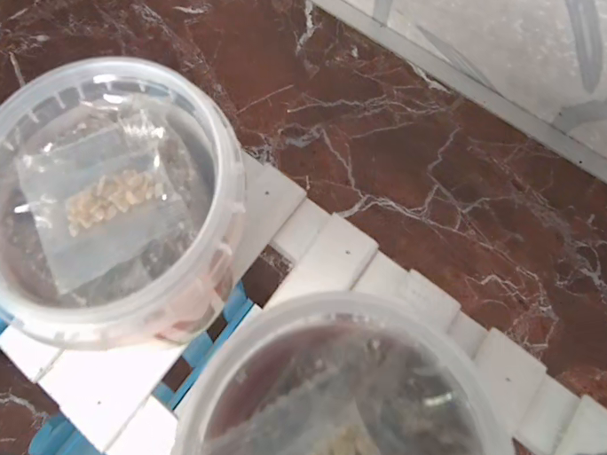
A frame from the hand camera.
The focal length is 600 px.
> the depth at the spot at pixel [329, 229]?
211 millimeters.
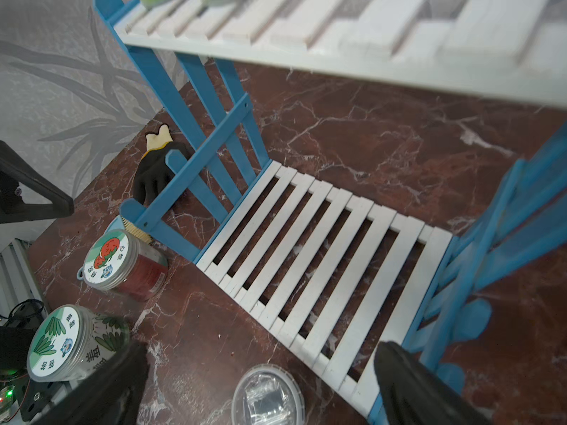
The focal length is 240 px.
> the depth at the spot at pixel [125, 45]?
187 millimeters.
